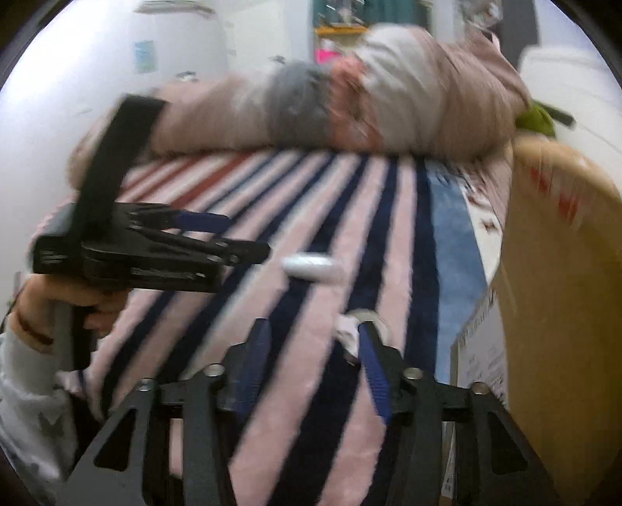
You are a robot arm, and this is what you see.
depth of the spot at pixel x=456, y=186: 401 mm
depth of the spot at pixel x=388, y=183: 409 mm
depth of the spot at pixel x=499, y=346: 93 mm
depth of the spot at pixel x=377, y=238: 294 mm
depth of the spot at pixel x=444, y=143: 437 mm
depth of the spot at pixel x=183, y=390: 66 mm
the spot at pixel x=283, y=464 observed depth: 124 mm
